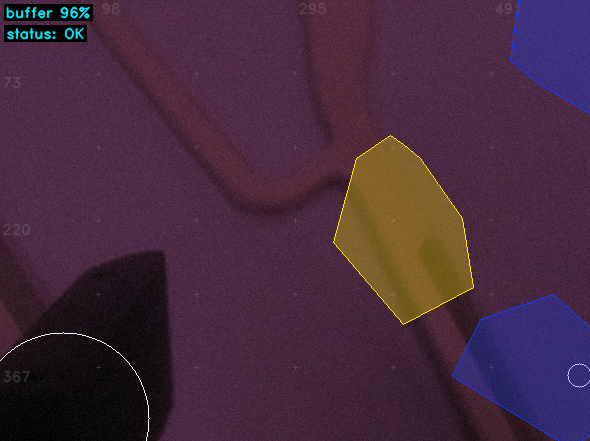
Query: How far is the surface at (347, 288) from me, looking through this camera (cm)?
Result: In this image, the depth of the surface at (347, 288) is roughly 14.9 cm.
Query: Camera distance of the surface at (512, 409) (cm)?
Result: The surface at (512, 409) lies at roughly 13.6 cm from the camera.
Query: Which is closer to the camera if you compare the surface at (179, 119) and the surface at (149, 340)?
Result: Of the surface at (179, 119) and the surface at (149, 340), nearest the camera position is the surface at (149, 340).
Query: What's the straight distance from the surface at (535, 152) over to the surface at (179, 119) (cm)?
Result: The 3D distance between the surface at (535, 152) and the surface at (179, 119) comes to 8.1 cm.
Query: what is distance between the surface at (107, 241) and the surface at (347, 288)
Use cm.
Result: The direct distance between the surface at (107, 241) and the surface at (347, 288) works out to 5.1 cm.
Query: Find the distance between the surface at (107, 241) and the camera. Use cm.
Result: The depth of the surface at (107, 241) is 15.3 cm.
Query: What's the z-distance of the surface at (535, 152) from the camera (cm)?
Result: Along the camera's viewing axis, the surface at (535, 152) is 16.2 cm out.
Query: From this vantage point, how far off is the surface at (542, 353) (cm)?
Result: Seen from the camera, the surface at (542, 353) lies at a depth of 14.4 cm.
